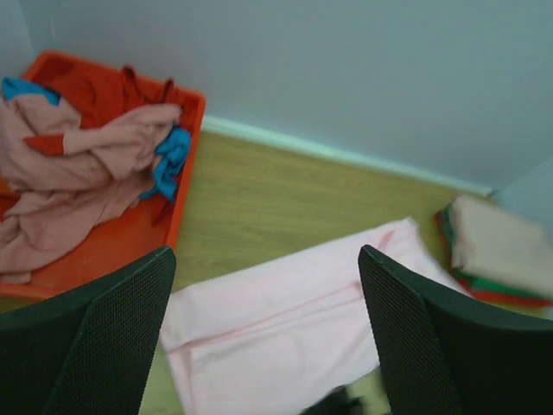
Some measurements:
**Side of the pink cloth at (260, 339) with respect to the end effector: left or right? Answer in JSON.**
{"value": "left"}

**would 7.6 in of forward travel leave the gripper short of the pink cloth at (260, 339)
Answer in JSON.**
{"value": false}

